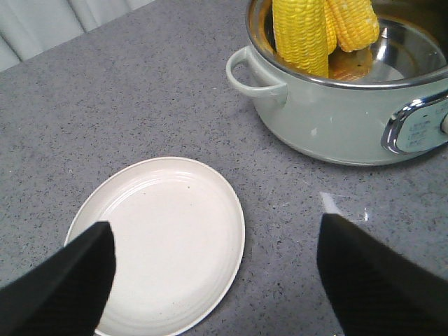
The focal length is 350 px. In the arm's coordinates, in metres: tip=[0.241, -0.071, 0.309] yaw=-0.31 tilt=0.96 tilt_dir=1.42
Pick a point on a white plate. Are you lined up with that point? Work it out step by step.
White plate: pixel (173, 213)
Spot straight below the gripper: (264, 326)
Offset right in the picture: about -0.095 m
Offset up in the picture: about 0.117 m
Picture right, in the arm's axes = (cos(yaw), sin(yaw)) = (cos(-0.31), sin(-0.31)) = (0.952, -0.305)
Picture up, in the arm's axes = (-sin(yaw), cos(yaw)) = (0.305, 0.952)
Move = offset right * picture right + offset up * picture up = -0.095 * (0.952, -0.305) + 0.117 * (0.305, 0.952) = (-0.055, 0.140) m
Target = tip + move = (0.241, -0.071) + (-0.055, 0.140) = (0.186, 0.069) m
Length of the move = sqrt((-0.055)^2 + 0.140^2) = 0.150 m
Lined up (within 0.02 m)? 0.150 >= 0.02, so no
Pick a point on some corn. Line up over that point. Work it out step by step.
Corn: pixel (299, 19)
Spot straight below the gripper: (264, 326)
Offset right in the picture: about 0.056 m
Offset up in the picture: about 0.215 m
Picture right, in the arm's axes = (cos(yaw), sin(yaw)) = (cos(-0.31), sin(-0.31)) = (0.952, -0.305)
Picture up, in the arm's axes = (-sin(yaw), cos(yaw)) = (0.305, 0.952)
Move = offset right * picture right + offset up * picture up = 0.056 * (0.952, -0.305) + 0.215 * (0.305, 0.952) = (0.119, 0.188) m
Target = tip + move = (0.241, -0.071) + (0.119, 0.188) = (0.360, 0.117) m
Length of the move = sqrt(0.119^2 + 0.188^2) = 0.222 m
Already lined up (within 0.02 m)? 0.222 >= 0.02, so no
